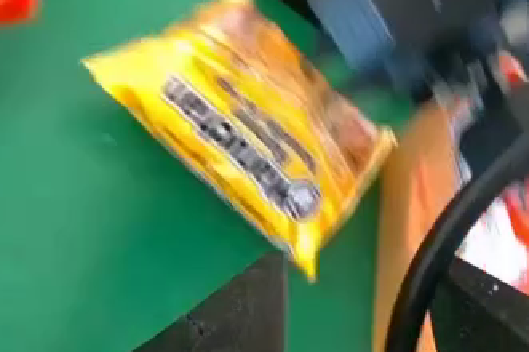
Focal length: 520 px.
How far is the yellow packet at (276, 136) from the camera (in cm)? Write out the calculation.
Physical span ≈ 13.0 cm
Edge pixels: (163, 30), (354, 208)
Apparent span = √((354 - 163)² + (208 - 30)²) = 261 px
Depth = focal length · physical span / apparent span = 520 · 13.0 / 261 = 25.9 cm
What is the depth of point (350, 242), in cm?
30.6
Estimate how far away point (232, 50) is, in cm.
25.9
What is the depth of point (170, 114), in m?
0.227
